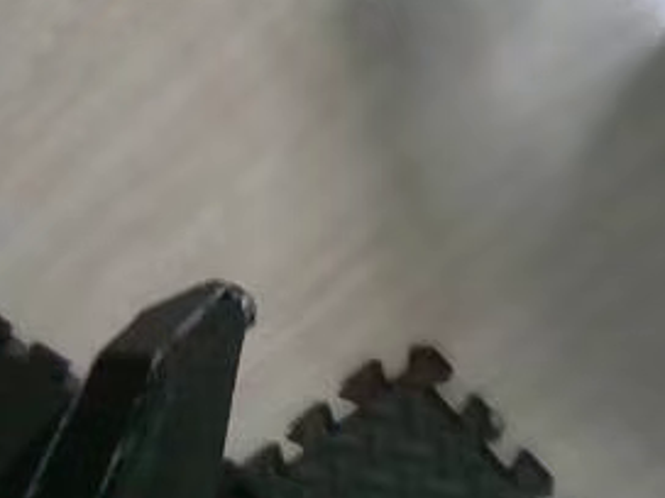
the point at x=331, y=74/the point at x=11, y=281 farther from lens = point at x=11, y=281
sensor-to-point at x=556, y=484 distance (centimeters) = 67.0
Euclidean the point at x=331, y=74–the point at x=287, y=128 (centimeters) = 4.9
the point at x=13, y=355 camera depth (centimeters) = 75.1
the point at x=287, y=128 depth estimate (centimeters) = 66.2
